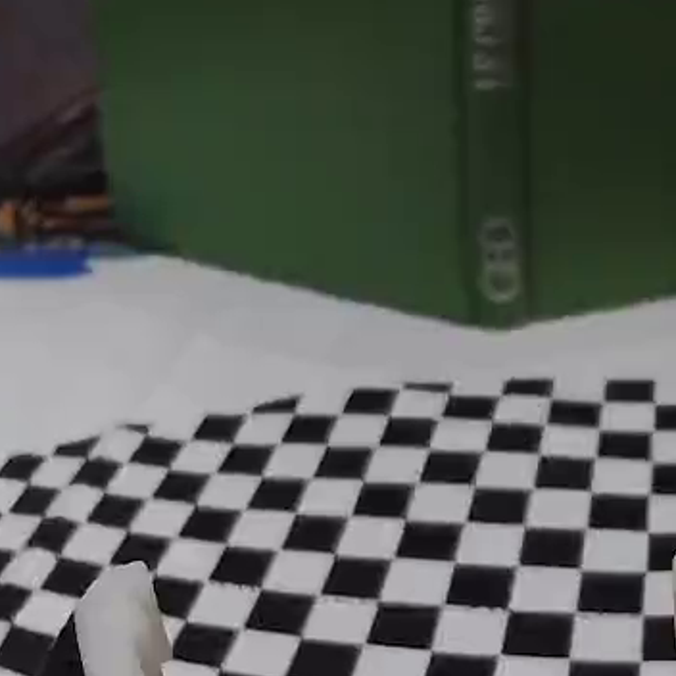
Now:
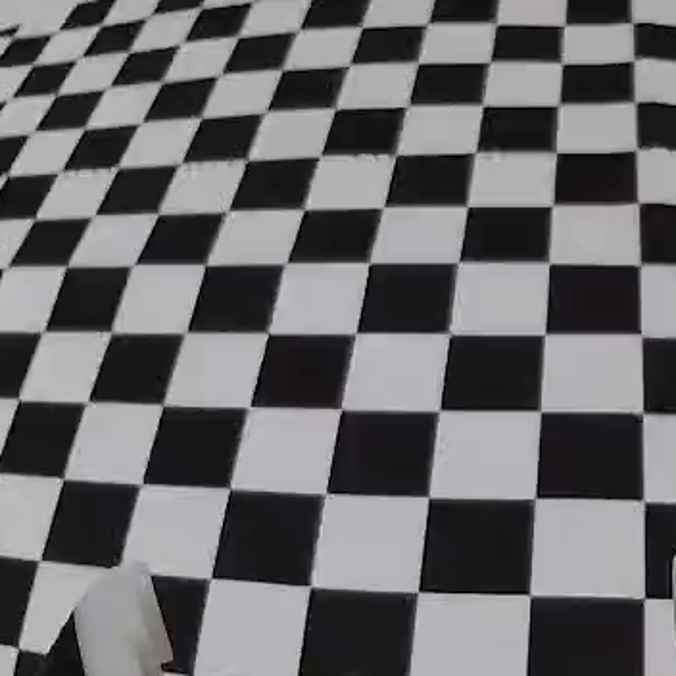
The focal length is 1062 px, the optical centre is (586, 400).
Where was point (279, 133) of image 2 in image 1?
[406, 579]
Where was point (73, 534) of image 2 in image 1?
out of view
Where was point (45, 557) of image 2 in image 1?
out of view
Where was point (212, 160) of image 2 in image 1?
[348, 596]
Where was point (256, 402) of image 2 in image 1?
out of view
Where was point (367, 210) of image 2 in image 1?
[486, 656]
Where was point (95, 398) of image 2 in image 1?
out of view
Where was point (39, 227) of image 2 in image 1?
[191, 628]
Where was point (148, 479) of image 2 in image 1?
out of view
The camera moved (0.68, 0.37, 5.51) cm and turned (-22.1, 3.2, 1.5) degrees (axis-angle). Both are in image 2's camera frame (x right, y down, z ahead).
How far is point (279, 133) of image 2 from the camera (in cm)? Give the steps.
Match in image 1: (406, 579)
Lens distortion: too large to triangulate
Depth by eye ≈ 26.1 cm
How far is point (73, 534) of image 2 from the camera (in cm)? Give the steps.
Match in image 1: out of view, so can't triangulate
Depth by eye ≈ 18.8 cm
